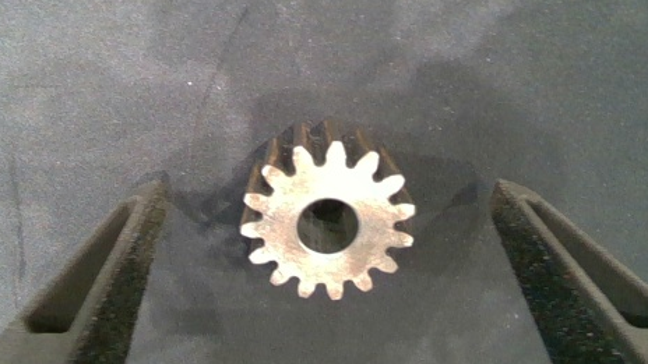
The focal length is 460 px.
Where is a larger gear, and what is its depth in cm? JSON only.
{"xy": [324, 215], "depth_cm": 12.2}
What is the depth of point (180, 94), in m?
0.120
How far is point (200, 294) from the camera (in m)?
0.147
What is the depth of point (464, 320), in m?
0.149
